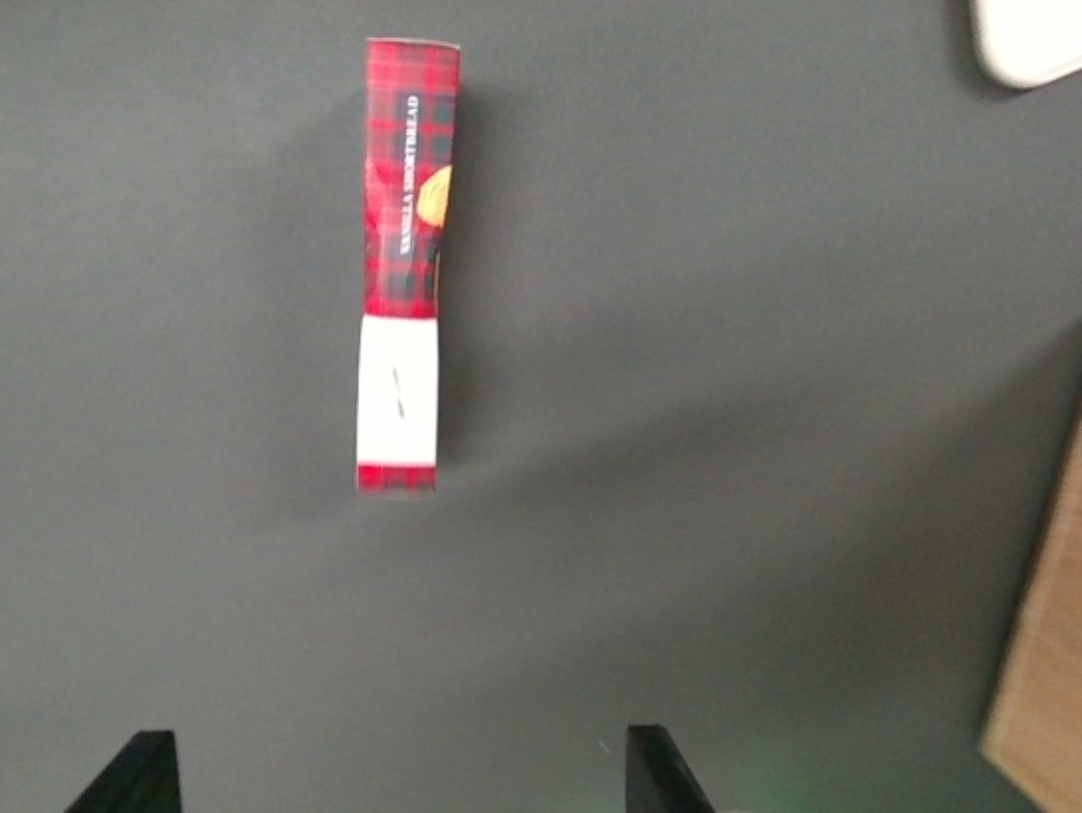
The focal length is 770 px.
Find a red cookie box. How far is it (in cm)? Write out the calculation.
Pixel: (405, 260)
Opposite edges: (402, 489), (413, 39)
Span in the image = sqrt((413 - 402)^2 + (489 - 39)^2) = 450 px
True span ≈ 20.7 cm
Distance from the camera = focal length * true span / span in the image = 770 * 20.7 / 450 = 35.4 cm
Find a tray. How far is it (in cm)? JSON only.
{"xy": [1027, 40], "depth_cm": 43.3}
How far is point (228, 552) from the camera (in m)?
0.505
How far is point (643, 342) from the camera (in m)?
0.476
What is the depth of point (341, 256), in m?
0.450
